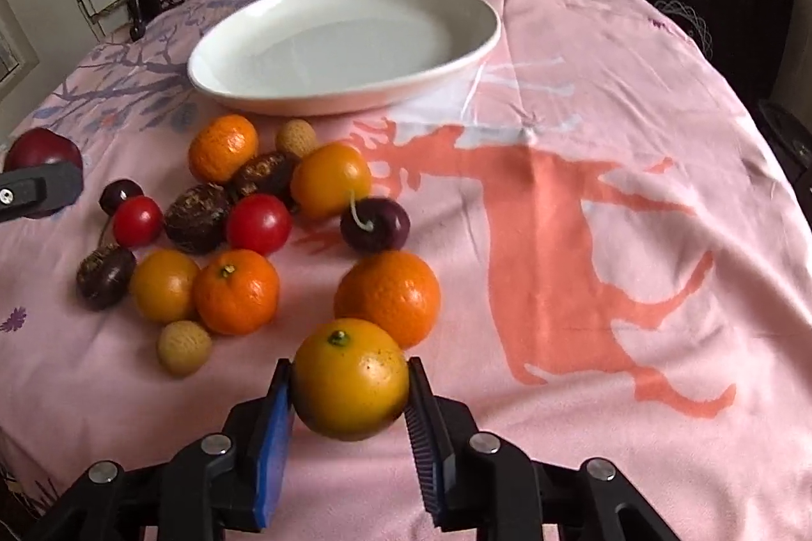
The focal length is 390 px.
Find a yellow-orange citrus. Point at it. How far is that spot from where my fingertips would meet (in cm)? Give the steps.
Where the fingertips would meet: at (355, 379), depth ≈ 12.9 cm
Yellow-orange citrus: at (350, 387), depth ≈ 9.6 cm
Ahead = object depth - fingertip depth = 9.6 - 12.9 = -3.3 cm
Right of the fingertips ≈ -0.1 cm
Down from the fingertips ≈ -0.7 cm
Total distance = √(ahead² + right² + down²) = √((-3.3)² + (-0.1)² + (-0.7)²) = 3.4 cm
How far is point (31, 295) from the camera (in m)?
0.209
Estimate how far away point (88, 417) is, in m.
0.151
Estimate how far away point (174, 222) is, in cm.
19.3
